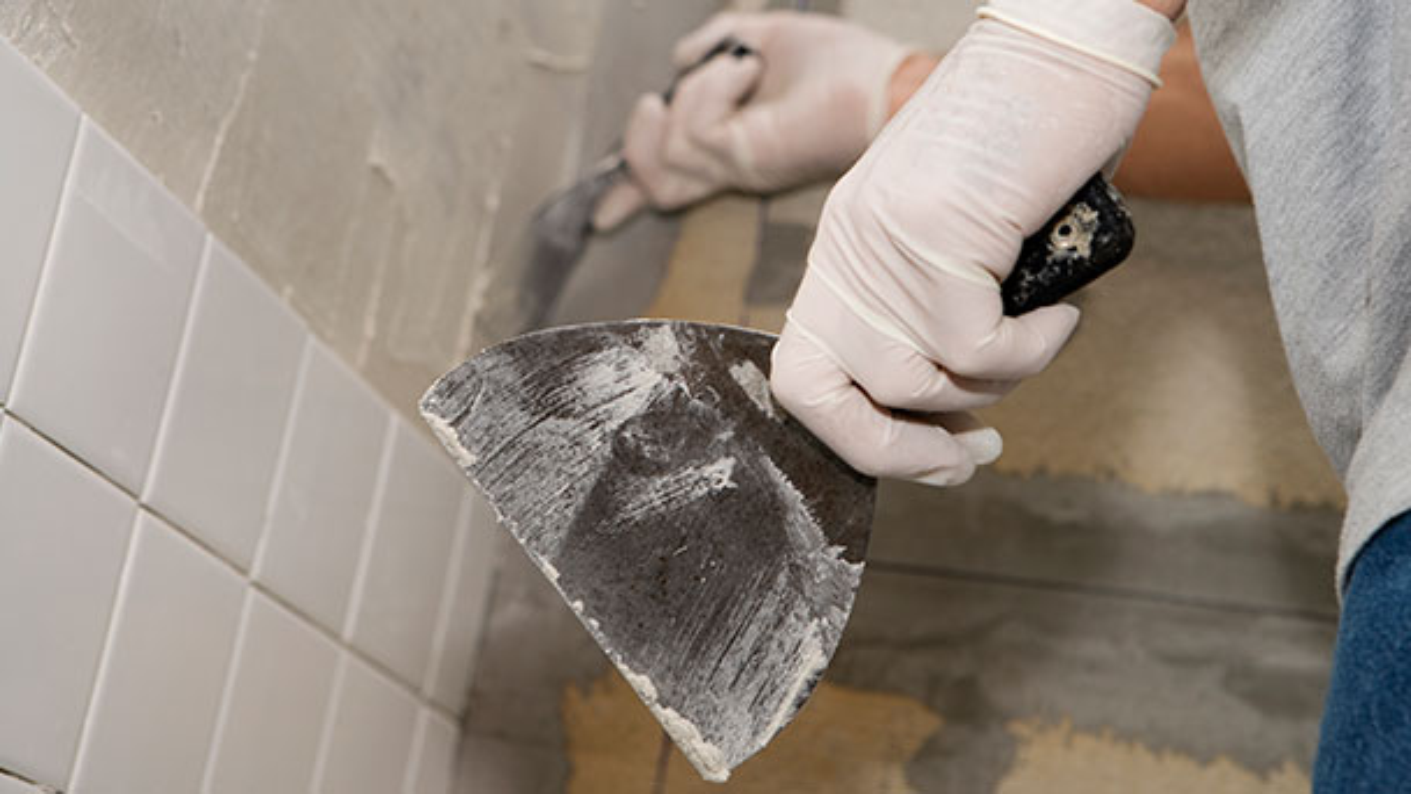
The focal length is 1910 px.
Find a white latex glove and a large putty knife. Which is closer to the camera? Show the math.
White latex glove: pixel (757, 112), depth ≈ 97.3 cm
Large putty knife: pixel (702, 497), depth ≈ 70.2 cm
Depths: 70.2 < 97.3
Closer to the camera: large putty knife
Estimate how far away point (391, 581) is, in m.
0.87
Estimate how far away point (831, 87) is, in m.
0.95
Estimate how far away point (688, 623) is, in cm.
69.6
